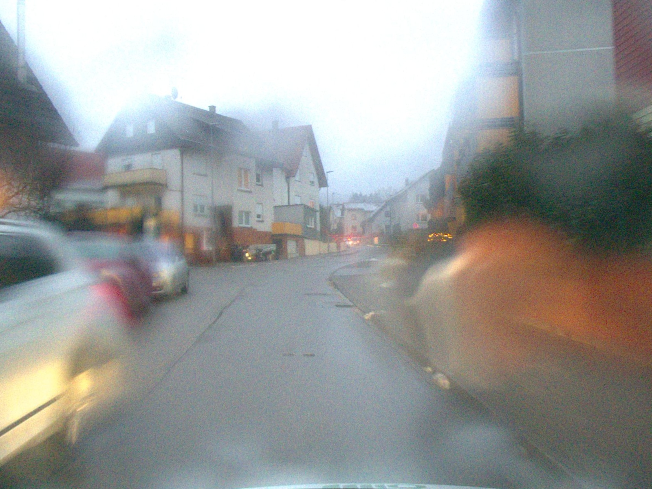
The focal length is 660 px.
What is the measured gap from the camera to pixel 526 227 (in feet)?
38.9

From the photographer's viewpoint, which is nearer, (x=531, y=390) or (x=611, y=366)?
(x=531, y=390)

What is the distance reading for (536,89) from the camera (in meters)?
20.8

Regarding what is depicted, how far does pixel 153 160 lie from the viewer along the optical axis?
4788 centimetres

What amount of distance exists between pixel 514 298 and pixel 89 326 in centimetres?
838

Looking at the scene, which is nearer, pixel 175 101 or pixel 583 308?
pixel 583 308

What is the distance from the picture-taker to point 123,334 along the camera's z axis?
5.37 metres

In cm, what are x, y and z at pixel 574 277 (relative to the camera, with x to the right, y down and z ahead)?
(362, 46, 952)

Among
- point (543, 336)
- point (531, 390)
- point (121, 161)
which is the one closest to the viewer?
point (531, 390)

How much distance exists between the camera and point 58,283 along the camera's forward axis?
4.58m

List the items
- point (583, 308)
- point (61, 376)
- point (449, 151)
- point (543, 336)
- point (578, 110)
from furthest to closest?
point (449, 151)
point (578, 110)
point (543, 336)
point (583, 308)
point (61, 376)

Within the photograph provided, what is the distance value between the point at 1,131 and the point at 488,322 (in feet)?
44.4

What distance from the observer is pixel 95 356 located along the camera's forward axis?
15.6ft

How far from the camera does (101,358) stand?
487 centimetres

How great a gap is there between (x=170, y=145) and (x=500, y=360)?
139ft

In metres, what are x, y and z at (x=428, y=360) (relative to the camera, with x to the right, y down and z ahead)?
(1.33, 1.44, 8.57)

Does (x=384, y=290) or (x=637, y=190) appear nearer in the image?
(x=637, y=190)

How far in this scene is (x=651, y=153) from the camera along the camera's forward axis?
8015 millimetres

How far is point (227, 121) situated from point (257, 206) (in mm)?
9072

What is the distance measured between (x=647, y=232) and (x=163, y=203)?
41723 mm

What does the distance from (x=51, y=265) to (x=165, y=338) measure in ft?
21.4

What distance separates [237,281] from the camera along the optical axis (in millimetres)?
25485

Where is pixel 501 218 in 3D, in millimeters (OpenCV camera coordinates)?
(3366, -473, 12553)
